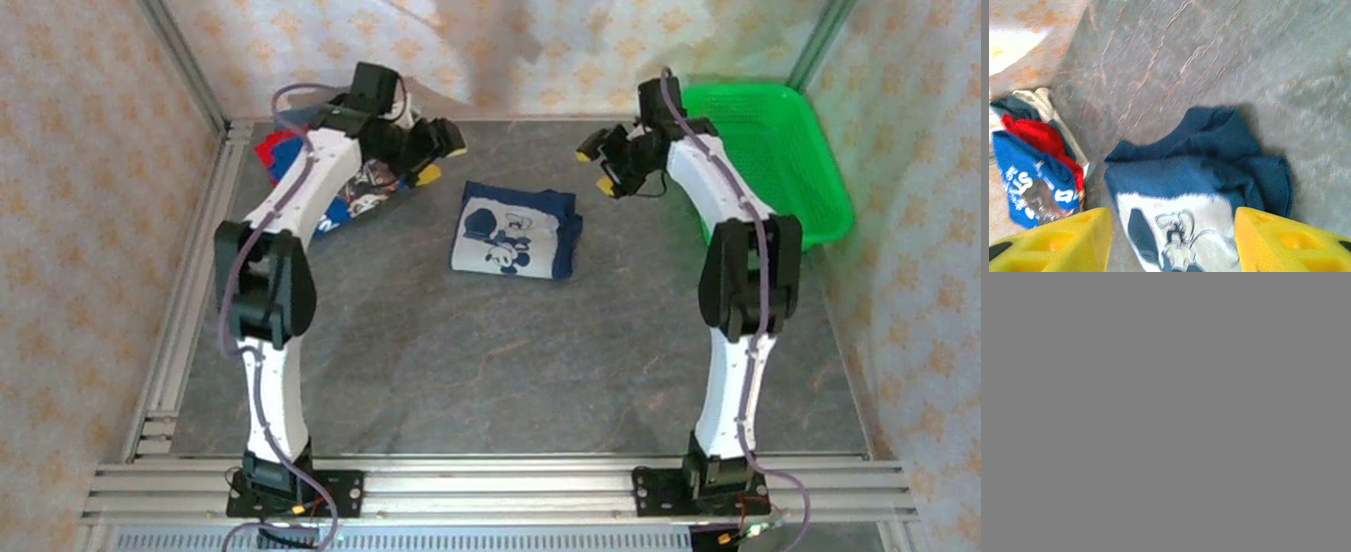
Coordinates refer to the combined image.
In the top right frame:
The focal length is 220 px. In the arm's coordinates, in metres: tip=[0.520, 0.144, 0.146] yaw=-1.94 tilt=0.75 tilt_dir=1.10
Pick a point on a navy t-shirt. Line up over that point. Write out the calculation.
Navy t-shirt: pixel (1198, 187)
Where the gripper would land: (1275, 135)
Offset right in the image ≈ -0.045 m
Offset up in the image ≈ -0.051 m
Image right, in the arm's axes = (cos(yaw), sin(yaw)) = (cos(-1.94), sin(-1.94)) = (-0.361, -0.933)
Image up, in the arm's axes = (-sin(yaw), cos(yaw)) = (0.933, -0.361)
Move = offset right × image right + offset up × image up = -0.045 × (-0.361, -0.933) + (-0.051) × (0.933, -0.361) = (-0.031, 0.060) m
New position = tip + move = (0.520, 0.144) + (-0.031, 0.060) = (0.489, 0.204) m
Length of the move = √((-0.031)² + 0.060²) = 0.068 m
Lined up to begin with (within 0.02 m)? 0.068 ≥ 0.02, so no
